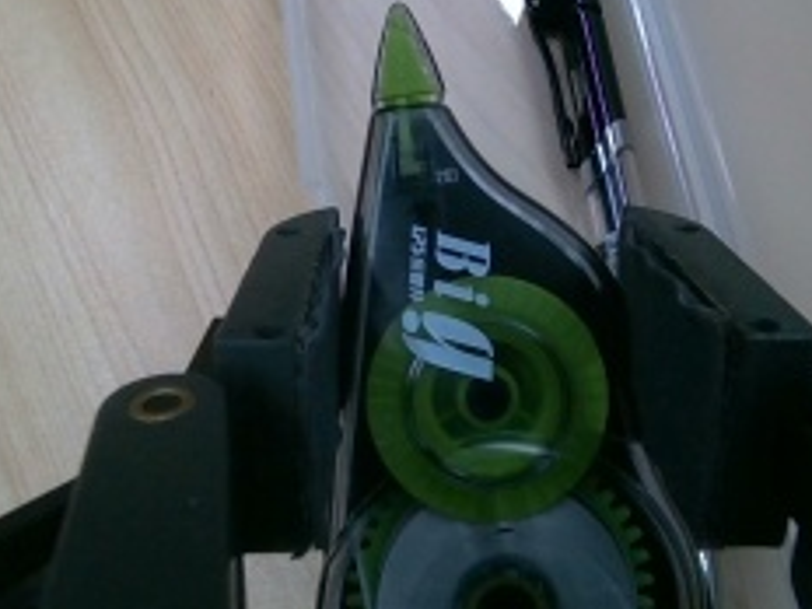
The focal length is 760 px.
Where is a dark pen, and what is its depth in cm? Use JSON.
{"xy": [586, 71], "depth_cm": 16.5}
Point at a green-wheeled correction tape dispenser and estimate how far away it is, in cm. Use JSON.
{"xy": [463, 320], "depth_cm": 8.9}
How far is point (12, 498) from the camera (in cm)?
14.6
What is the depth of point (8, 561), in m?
0.06
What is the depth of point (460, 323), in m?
0.09
